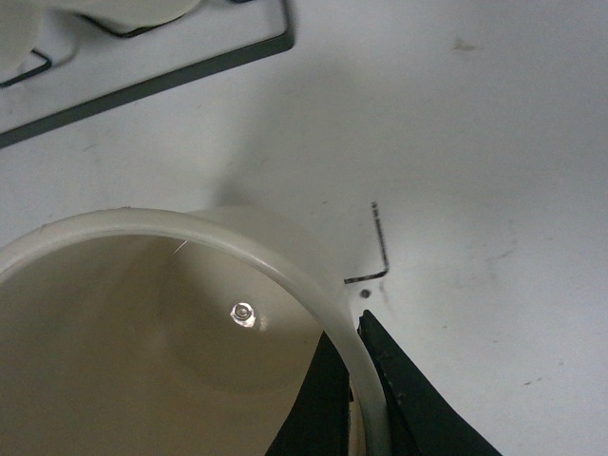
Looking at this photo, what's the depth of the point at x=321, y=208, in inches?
~7.6 inches.
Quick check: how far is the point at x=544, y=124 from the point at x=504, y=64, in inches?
~1.3 inches.
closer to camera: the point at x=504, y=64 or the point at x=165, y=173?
The point at x=504, y=64.
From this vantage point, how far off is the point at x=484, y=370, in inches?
~7.0 inches.
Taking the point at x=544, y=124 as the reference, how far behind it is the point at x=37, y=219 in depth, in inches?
~2.3 inches.
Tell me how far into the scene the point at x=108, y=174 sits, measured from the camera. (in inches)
~8.6 inches.
